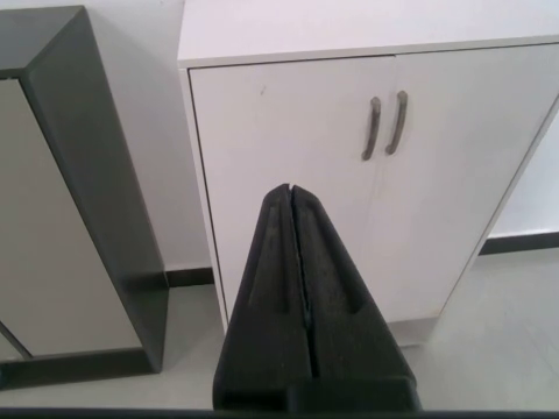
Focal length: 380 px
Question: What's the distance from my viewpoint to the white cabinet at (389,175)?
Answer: 59.4 cm

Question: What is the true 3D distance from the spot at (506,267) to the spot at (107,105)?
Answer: 118.1 cm

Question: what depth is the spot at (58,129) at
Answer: 50.1 cm

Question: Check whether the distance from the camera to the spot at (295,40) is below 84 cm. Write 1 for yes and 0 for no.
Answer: 1

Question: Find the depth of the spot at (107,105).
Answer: 70.9 cm

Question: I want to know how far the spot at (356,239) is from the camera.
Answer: 67.9 cm

